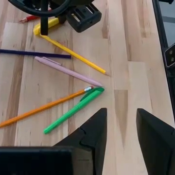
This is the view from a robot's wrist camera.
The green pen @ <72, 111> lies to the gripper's left.
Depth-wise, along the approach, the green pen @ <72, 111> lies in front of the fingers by 17.3 cm.
